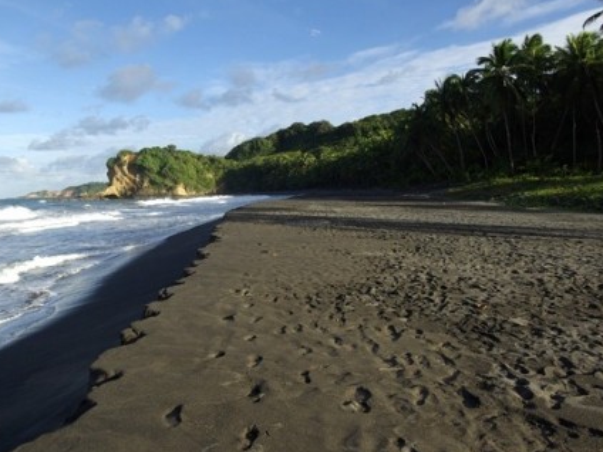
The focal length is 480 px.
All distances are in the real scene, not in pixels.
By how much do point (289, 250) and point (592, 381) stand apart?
8989 mm

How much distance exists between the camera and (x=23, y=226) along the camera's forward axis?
105 feet

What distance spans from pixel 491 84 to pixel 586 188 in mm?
18543

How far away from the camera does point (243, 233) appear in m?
16.9

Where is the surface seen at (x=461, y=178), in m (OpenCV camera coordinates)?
(16.71, -4.97, 49.49)

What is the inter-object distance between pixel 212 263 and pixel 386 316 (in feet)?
17.3

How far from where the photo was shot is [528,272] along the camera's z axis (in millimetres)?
9055

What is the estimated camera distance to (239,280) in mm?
9013

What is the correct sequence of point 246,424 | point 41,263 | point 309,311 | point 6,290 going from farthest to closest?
point 41,263, point 6,290, point 309,311, point 246,424

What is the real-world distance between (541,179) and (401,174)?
2811 centimetres

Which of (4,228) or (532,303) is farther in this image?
(4,228)

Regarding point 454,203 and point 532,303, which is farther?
point 454,203

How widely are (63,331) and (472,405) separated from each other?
6.41m

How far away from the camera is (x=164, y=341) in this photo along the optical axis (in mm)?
5617

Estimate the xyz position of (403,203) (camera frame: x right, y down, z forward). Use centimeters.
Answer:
(702, -152, 3277)

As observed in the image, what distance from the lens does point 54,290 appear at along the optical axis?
36.7 ft

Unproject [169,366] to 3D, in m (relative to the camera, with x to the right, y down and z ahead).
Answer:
(-1.35, 1.44, 4.91)

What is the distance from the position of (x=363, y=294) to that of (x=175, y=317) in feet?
9.99

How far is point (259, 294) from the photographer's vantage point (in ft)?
26.0

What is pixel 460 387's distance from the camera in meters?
4.34

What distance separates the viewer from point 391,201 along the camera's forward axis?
1478 inches

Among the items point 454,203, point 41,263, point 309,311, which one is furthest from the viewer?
point 454,203
